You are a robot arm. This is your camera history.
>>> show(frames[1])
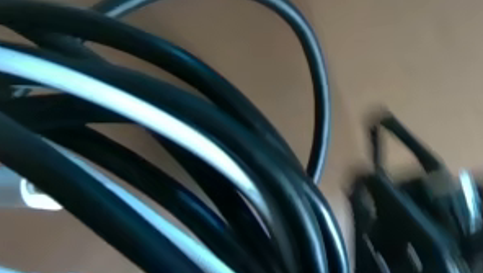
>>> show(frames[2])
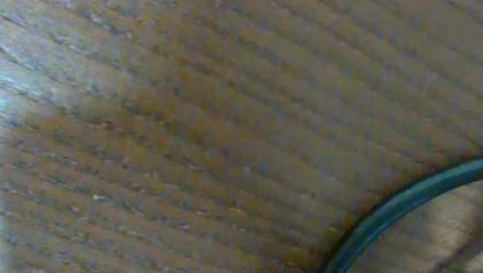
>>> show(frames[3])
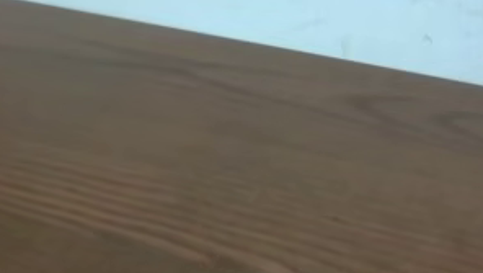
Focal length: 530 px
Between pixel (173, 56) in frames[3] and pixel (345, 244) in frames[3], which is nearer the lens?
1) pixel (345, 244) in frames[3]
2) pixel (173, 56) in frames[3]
1
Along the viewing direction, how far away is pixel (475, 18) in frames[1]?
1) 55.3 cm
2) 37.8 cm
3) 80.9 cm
3
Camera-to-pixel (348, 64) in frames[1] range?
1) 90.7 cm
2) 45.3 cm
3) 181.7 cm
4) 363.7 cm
1
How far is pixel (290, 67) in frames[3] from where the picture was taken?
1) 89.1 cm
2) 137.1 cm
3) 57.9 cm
3
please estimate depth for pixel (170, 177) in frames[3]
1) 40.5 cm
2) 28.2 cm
1
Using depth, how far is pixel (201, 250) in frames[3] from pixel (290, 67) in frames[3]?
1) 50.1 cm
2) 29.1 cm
2
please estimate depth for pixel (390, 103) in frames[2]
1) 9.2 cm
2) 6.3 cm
1
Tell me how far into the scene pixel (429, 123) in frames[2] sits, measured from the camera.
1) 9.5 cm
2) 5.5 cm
1
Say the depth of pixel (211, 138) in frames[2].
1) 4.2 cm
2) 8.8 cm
2
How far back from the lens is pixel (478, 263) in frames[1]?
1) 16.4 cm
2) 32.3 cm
2
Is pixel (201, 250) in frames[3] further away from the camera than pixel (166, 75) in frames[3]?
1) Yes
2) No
2
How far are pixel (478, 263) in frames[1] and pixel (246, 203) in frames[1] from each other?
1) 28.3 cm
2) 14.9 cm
1
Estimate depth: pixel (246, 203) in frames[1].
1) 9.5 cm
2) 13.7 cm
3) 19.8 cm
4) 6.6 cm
1
